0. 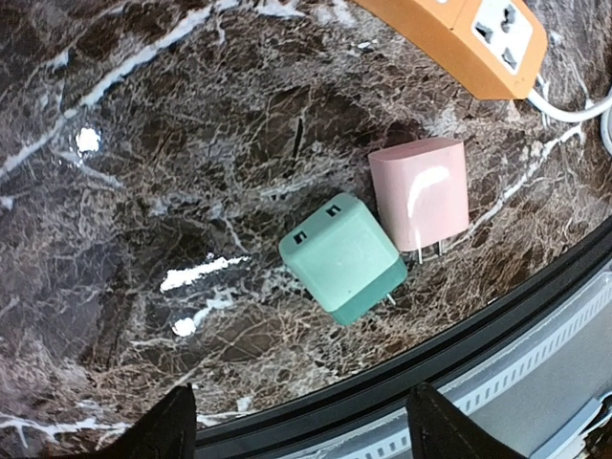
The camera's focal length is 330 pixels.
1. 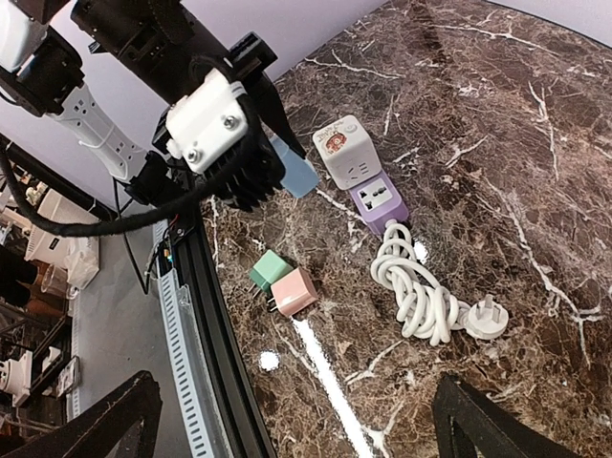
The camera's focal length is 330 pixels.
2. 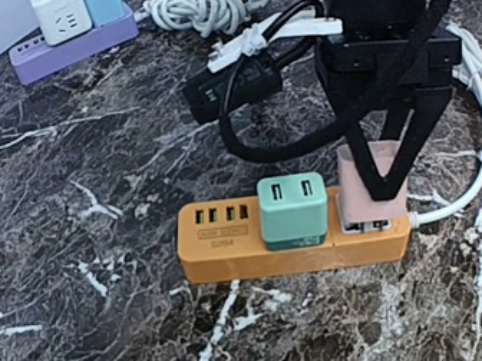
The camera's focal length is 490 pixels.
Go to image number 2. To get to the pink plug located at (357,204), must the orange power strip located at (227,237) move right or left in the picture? right
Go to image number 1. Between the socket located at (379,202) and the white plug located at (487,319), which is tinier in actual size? the white plug
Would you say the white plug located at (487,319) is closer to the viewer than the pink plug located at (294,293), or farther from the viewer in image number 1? closer
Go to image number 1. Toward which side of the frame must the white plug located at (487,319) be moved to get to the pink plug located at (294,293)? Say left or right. left
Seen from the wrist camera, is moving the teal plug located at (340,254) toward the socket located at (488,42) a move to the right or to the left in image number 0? right
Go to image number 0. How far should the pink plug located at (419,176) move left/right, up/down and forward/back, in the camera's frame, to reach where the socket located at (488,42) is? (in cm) right 3.4 centimetres, up 6.0 centimetres, back 1.6 centimetres
